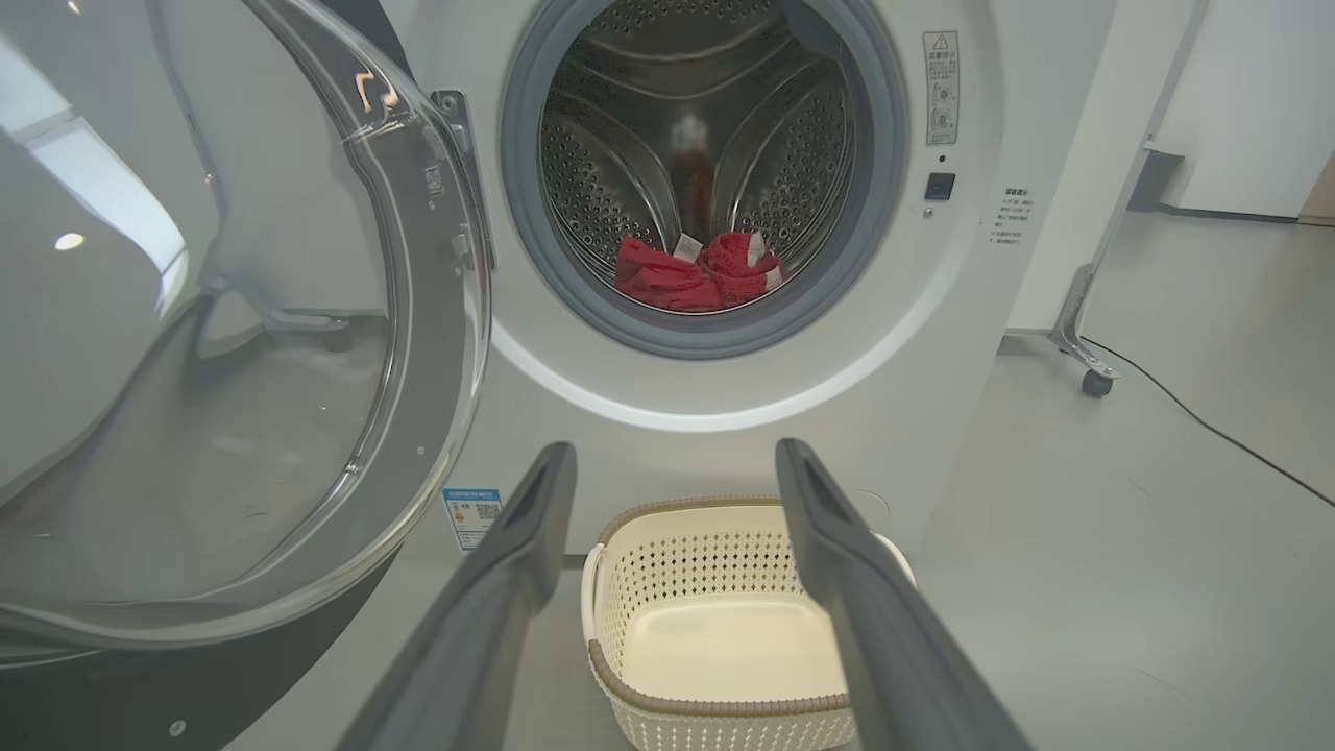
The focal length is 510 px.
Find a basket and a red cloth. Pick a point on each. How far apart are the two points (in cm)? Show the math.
Basket: at (706, 627), depth ≈ 56.8 cm
Red cloth: at (744, 280), depth ≈ 52.9 cm
Gap across the image ≈ 38.2 cm
Depth gap = 56.8 − 52.9 = 3.9 cm
Straight-line distance = √(gap across the image² + depth gap²) = √(38.2² + 3.9²) = 38.4 cm
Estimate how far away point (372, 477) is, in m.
0.291
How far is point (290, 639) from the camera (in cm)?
27.1
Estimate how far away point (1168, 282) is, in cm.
166.0
